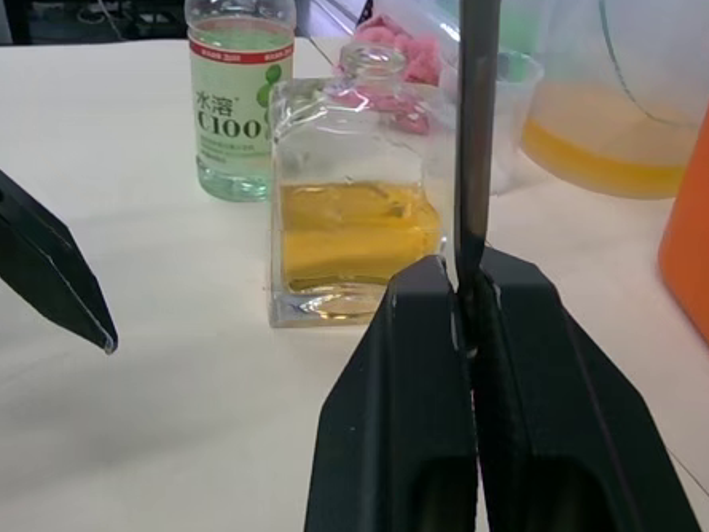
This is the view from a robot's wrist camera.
Question: Depth reading at pixel 692,247?
Answer: Around 353 millimeters

Question: Need to know if pixel 18,217 is further from the camera than pixel 383,85.
Answer: Nope

Question: I need the actual distance from pixel 18,217 to pixel 147,383, not the on-screen one.
Answer: Around 123 millimeters

Question: What's the depth of pixel 147,383 in this frame?
Answer: Around 295 millimeters

Question: Is pixel 513,169 or is pixel 293,363 the farther one from the camera?
Answer: Pixel 513,169

Question: How much distance lies between pixel 293,363 and pixel 692,247, point to point?
Answer: Around 237 millimeters

Question: Estimate depth: pixel 548,2.
Answer: Around 468 millimeters

Question: Tell me the distance between pixel 383,85 and pixel 513,169.
Answer: Around 207 millimeters

